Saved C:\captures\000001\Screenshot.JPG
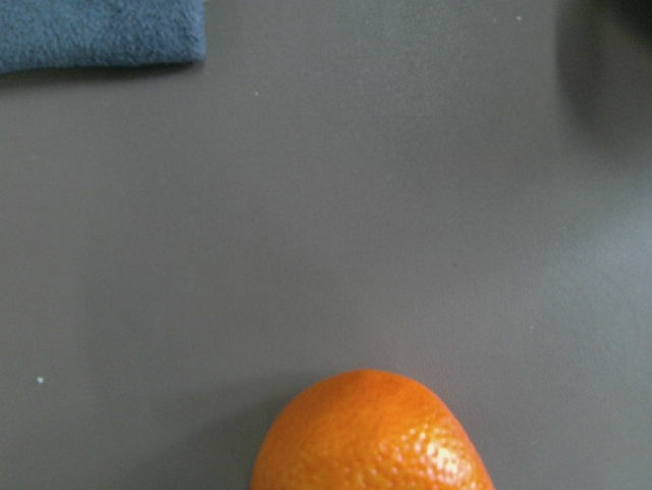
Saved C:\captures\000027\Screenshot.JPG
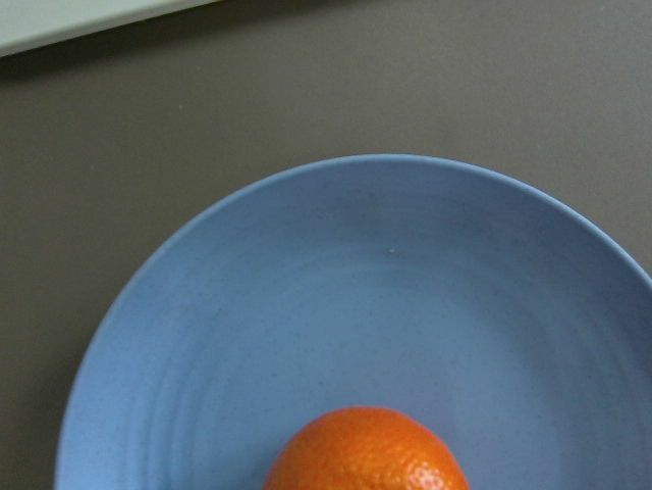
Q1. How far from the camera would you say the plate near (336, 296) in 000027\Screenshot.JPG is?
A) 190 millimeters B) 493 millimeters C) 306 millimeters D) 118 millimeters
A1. A)

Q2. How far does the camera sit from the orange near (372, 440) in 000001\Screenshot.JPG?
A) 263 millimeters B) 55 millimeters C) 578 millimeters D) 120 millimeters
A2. D)

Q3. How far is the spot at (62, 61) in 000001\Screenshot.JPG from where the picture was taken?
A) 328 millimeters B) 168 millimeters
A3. B)

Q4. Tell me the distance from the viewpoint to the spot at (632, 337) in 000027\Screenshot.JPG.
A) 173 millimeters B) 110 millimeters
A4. A)

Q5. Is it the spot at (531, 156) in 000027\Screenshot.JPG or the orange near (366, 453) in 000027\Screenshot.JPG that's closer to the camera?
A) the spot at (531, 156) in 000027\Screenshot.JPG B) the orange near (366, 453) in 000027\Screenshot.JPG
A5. B)

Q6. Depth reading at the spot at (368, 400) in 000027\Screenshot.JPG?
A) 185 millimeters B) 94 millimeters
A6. A)

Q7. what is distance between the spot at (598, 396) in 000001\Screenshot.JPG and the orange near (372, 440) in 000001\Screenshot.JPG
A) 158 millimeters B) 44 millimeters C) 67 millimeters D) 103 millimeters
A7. D)

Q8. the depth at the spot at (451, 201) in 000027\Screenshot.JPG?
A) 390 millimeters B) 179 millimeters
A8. B)

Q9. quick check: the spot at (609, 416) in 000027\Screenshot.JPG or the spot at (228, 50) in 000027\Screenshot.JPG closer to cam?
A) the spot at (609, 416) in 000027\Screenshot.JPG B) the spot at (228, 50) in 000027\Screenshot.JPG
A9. A)

